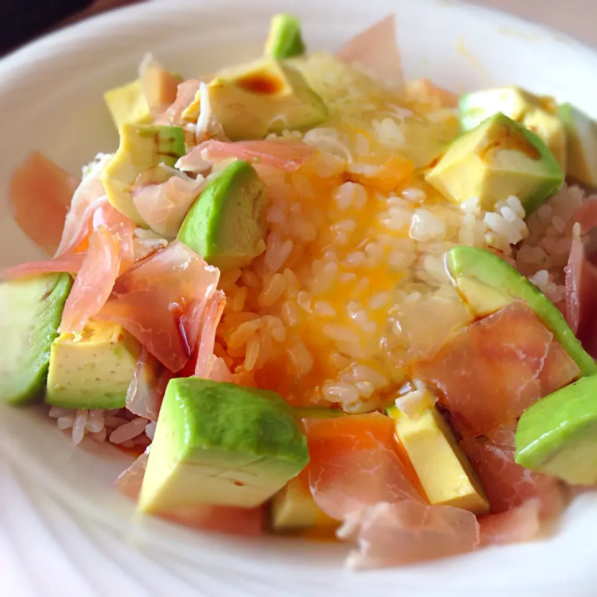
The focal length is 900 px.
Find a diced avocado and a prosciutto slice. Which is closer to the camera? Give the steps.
Diced avocado: pixel (220, 447), depth ~ 16.9 cm
Prosciutto slice: pixel (249, 152), depth ~ 21.2 cm
Comparison: 16.9 < 21.2
Closer: diced avocado
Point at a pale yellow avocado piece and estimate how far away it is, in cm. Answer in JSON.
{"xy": [260, 100], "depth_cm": 22.5}
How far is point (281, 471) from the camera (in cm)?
17.6
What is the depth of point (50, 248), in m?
0.234
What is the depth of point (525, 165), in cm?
21.5
